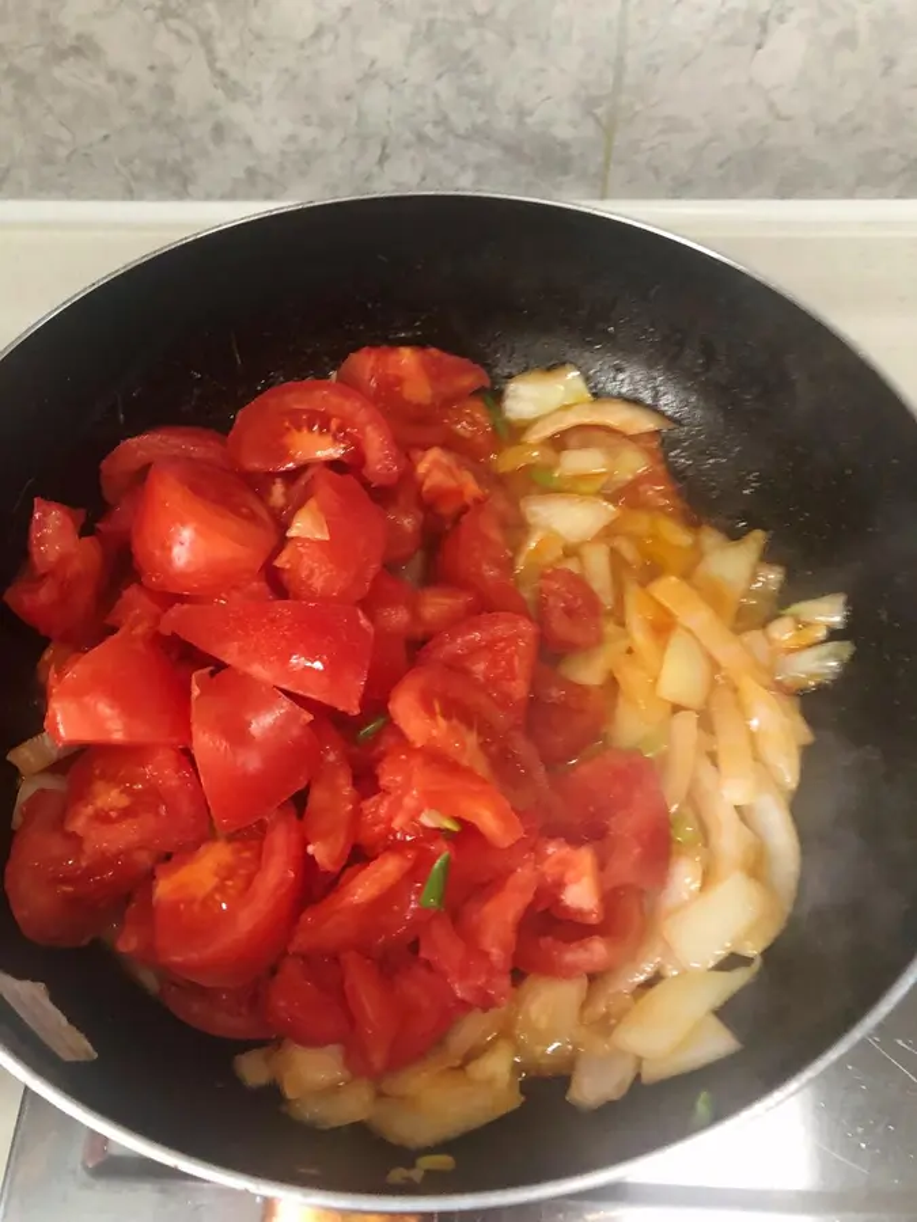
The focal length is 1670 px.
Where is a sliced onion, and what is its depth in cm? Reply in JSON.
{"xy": [601, 418], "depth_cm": 53.7}
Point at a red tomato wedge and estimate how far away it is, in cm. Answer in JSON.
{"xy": [287, 644], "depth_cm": 45.0}
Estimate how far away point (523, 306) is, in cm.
53.7
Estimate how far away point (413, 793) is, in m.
0.445
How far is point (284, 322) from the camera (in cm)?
53.0
